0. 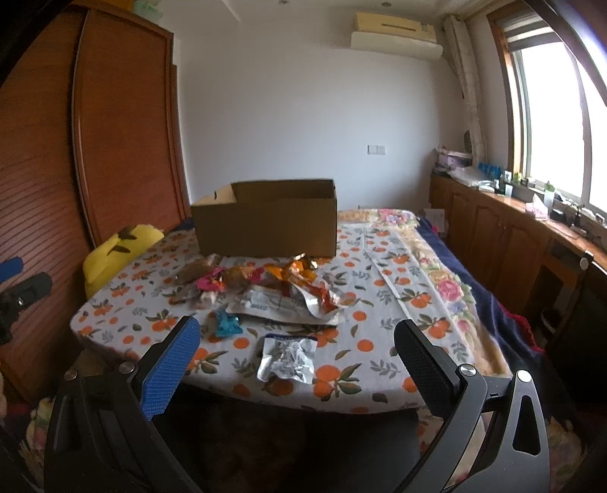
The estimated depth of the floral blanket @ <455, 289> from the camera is 719 millimetres.
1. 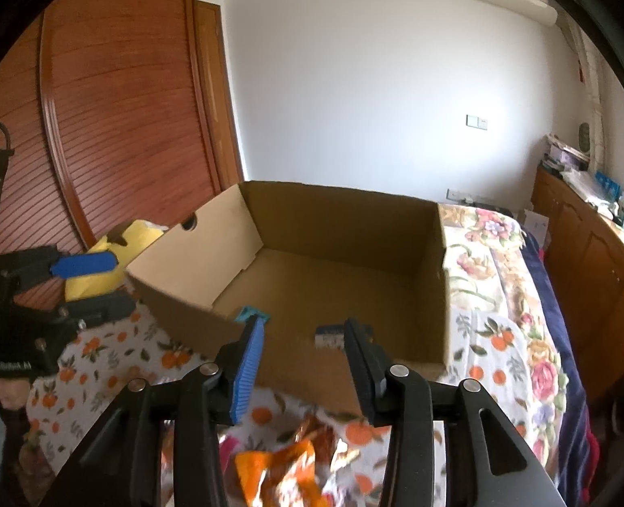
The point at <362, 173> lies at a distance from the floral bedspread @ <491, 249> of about 1266 millimetres.
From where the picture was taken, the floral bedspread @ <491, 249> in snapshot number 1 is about 802 millimetres away.
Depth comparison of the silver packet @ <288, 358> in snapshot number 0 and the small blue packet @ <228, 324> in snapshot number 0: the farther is the small blue packet.
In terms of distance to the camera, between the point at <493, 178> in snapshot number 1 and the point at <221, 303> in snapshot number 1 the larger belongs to the point at <493, 178> in snapshot number 1.
